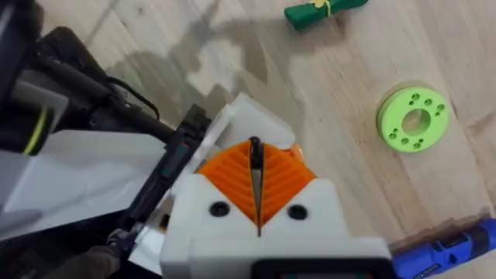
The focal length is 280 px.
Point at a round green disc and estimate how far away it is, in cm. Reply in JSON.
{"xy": [414, 101], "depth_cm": 36.5}
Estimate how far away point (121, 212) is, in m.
0.213
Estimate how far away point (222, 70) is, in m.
0.372
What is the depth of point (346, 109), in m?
0.389
